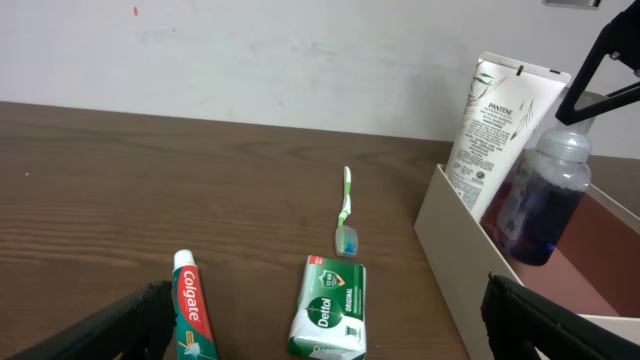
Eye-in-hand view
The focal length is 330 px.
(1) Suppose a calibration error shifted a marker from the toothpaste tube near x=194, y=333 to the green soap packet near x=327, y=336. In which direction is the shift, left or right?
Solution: right
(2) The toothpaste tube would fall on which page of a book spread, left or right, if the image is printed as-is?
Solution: left
